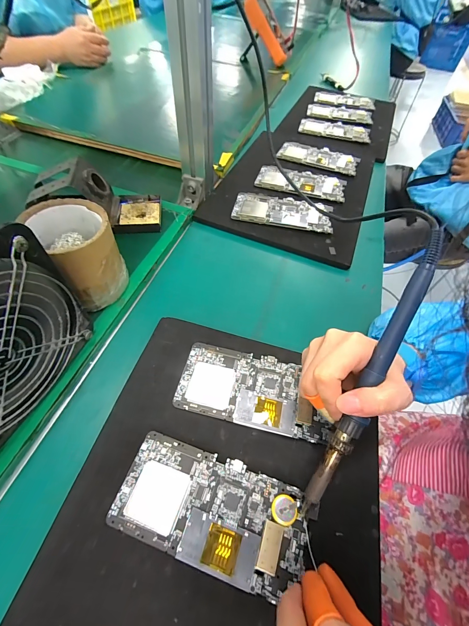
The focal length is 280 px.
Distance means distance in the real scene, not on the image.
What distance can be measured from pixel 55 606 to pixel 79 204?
0.332 m

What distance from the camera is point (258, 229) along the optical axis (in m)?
0.419

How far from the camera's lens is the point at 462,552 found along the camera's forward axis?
0.866 ft

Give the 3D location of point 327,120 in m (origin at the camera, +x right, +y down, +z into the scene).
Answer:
(0.216, -0.446, 0.646)

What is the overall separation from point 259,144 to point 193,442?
0.586 m

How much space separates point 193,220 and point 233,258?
3.80 inches

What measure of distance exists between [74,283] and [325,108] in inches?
28.17

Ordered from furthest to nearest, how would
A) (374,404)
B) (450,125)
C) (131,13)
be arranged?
(450,125) > (131,13) > (374,404)

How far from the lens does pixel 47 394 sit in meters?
0.259

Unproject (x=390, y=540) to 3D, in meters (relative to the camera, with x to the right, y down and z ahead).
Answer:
(0.178, 0.259, 0.318)

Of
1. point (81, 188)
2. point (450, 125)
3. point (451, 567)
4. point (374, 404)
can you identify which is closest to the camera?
point (374, 404)

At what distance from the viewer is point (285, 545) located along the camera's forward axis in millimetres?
210

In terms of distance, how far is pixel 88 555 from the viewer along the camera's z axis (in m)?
0.205

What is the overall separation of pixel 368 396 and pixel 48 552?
258 mm

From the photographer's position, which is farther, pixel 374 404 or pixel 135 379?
pixel 135 379

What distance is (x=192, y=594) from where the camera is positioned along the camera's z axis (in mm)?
196

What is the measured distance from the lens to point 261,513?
0.221 metres

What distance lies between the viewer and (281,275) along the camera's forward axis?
40.2 centimetres

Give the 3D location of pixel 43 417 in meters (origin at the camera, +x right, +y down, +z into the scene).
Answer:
(-0.177, 0.097, 0.258)

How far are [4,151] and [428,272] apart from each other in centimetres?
73.7

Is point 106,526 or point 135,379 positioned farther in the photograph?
point 135,379

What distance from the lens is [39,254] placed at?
0.207m

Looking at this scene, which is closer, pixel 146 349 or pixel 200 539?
pixel 200 539
